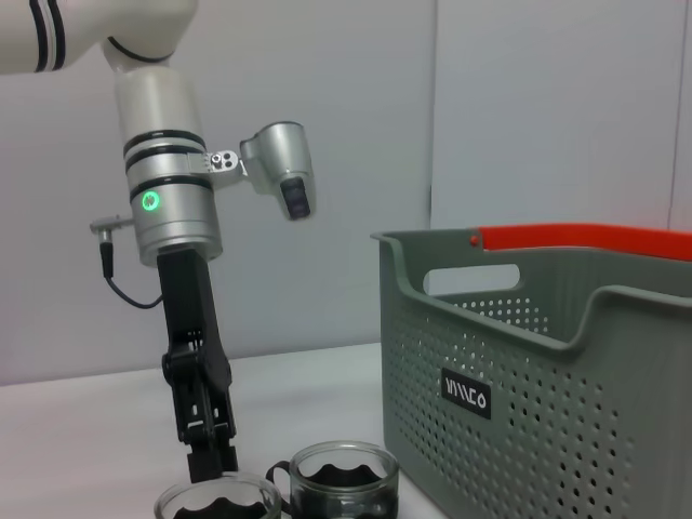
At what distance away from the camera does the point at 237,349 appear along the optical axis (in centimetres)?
90.8

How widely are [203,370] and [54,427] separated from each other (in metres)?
0.286

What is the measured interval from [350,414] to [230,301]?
288 millimetres

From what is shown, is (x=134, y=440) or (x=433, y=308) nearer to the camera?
(x=433, y=308)

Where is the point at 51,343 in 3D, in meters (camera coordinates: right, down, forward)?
(-0.381, 0.104, 0.836)

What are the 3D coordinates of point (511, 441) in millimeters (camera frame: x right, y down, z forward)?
(96, 109, 397)

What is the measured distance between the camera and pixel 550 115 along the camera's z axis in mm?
734

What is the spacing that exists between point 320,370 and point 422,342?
0.365 meters

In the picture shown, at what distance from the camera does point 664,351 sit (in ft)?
0.967

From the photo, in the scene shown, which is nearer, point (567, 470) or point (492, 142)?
point (567, 470)

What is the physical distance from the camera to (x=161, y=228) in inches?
19.69

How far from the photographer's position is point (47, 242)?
0.818 m

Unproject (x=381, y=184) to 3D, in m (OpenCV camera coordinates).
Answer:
(0.040, -0.111, 0.940)

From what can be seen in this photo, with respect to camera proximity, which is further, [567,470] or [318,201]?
[318,201]

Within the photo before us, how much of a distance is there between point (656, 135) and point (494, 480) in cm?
37.5

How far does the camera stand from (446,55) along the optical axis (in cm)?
90.3

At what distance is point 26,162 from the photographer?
0.795 metres

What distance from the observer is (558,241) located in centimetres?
66.0

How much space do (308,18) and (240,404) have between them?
19.93 inches

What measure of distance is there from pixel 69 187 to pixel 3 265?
0.398 feet

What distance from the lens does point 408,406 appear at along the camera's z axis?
522 millimetres

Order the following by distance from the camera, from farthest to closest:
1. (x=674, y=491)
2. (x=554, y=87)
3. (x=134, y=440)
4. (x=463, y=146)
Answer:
(x=463, y=146), (x=554, y=87), (x=134, y=440), (x=674, y=491)

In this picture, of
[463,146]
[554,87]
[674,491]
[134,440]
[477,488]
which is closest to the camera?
[674,491]
